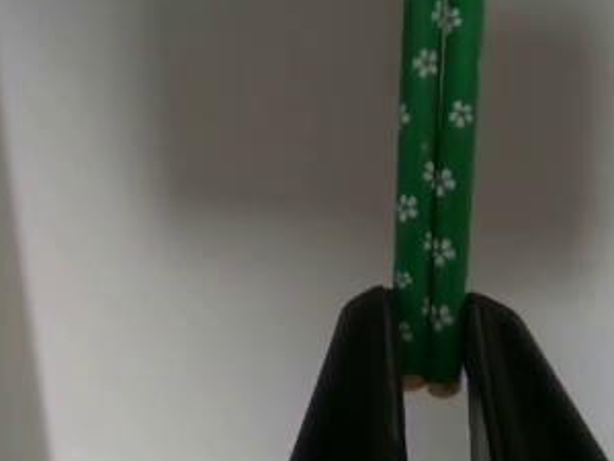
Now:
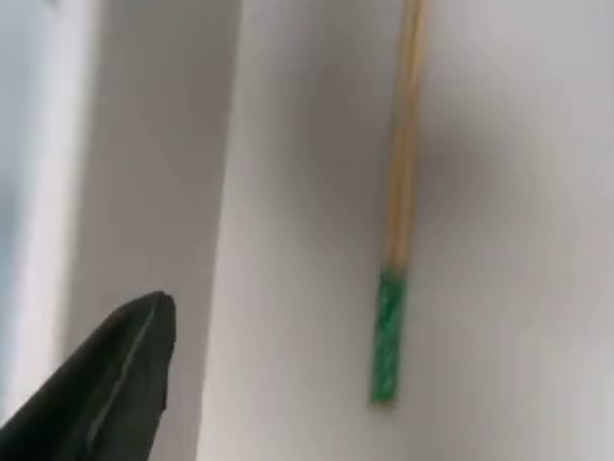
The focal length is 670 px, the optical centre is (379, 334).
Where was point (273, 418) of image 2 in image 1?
[154, 392]
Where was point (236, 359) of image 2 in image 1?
[55, 284]
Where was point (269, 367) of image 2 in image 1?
[128, 298]
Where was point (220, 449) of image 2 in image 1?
[60, 451]
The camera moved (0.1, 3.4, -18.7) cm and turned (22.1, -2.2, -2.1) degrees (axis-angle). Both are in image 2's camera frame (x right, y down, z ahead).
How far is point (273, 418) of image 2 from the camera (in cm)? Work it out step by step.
Match in image 1: (154, 392)
Lens distortion: small
Corrected for the turn = (154, 392) rotated by (-22.1, 2.2, 2.1) degrees = (151, 664)
Shift in y = 664 − 418 = 246 px
Pixels from centre = 664 − 334 = 330 px
Depth = (focal length × move down − pixels from centre × move ahead) / shift = (670 × 3.4 − 330 × (-18.7)) / 246 = (2278 − (-6171)) / 246 = 8449 / 246 = 34.3 cm
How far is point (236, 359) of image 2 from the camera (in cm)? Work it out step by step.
Match in image 1: (55, 284)
Lens distortion: small
Corrected for the turn = (55, 284) rotated by (-22.1, 2.2, 2.1) degrees = (70, 536)
Shift in y = 536 − 359 = 177 px
Pixels from centre = 536 − 334 = 202 px
Depth = (focal length × move down − pixels from centre × move ahead) / shift = (670 × 3.4 − 202 × (-18.7)) / 177 = (2278 − (-3777.4)) / 177 = 6055.4 / 177 = 34.2 cm
